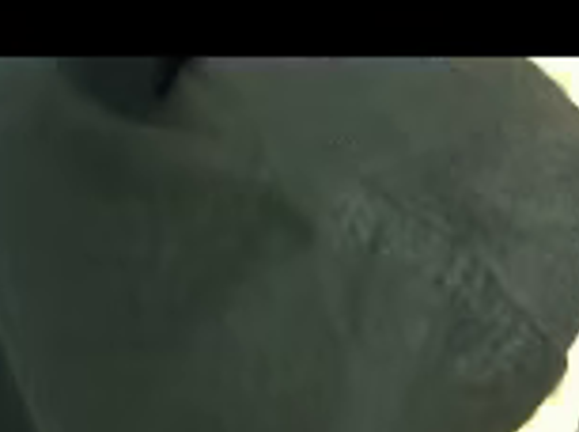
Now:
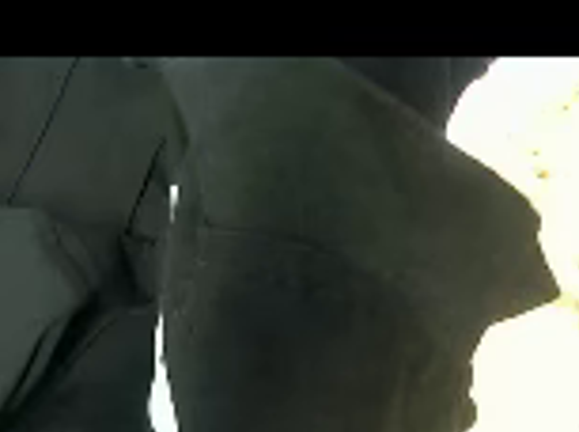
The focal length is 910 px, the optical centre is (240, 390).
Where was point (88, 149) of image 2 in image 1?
out of view
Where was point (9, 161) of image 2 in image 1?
out of view
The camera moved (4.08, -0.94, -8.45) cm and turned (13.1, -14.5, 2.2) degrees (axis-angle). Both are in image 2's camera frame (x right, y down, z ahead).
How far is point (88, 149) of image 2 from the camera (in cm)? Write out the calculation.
Match in image 1: out of view, so can't triangulate
Depth by eye ≈ 46.2 cm
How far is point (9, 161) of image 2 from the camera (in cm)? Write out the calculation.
Match in image 1: out of view, so can't triangulate
Depth by eye ≈ 46.5 cm
